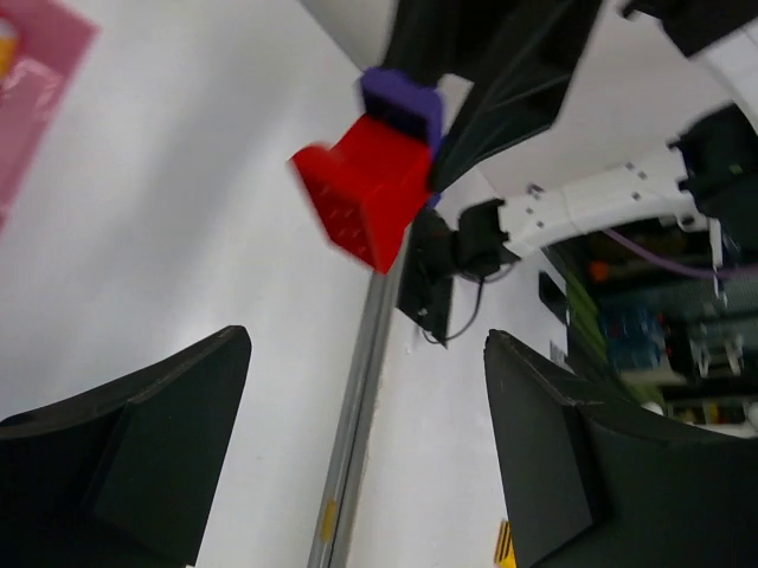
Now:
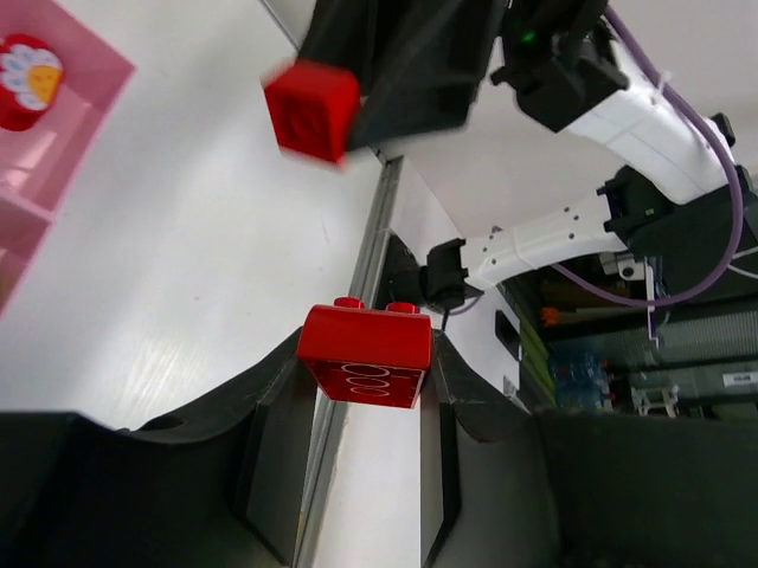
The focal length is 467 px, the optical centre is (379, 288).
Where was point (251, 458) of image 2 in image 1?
on the gripper
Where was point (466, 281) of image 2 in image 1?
[505, 245]
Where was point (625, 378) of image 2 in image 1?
[683, 330]
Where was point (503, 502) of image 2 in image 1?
on the gripper
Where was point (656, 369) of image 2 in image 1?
[717, 320]
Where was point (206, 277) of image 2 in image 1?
[210, 259]
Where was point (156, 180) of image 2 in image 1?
[145, 156]
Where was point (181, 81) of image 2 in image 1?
[166, 42]
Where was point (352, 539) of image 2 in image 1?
[390, 526]
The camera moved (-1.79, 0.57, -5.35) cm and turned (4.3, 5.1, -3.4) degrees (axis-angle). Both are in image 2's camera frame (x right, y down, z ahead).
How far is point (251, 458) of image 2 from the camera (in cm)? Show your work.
Same point in image 1: it moves with the camera, so can't triangulate
Estimated depth ≈ 7.1 cm
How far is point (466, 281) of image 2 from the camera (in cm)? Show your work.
Same point in image 1: (505, 245)
Lens distortion: small
Without the rotation = (505, 245) rotated by (-4.3, -5.1, 3.4) degrees = (462, 287)
Disparity in y = 287 - 281 = 6 px, too small to triangulate
Estimated depth ≈ 63.1 cm
